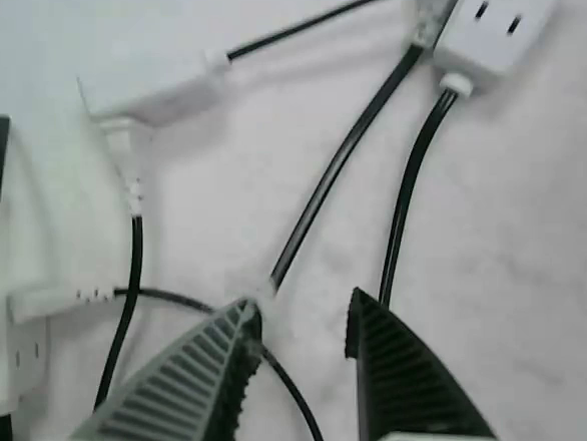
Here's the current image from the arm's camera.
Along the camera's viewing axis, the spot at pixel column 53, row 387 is 211 mm out.
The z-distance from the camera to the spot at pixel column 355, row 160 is 192 mm.
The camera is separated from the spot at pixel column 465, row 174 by 182 mm.
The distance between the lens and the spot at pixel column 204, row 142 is 205 mm.
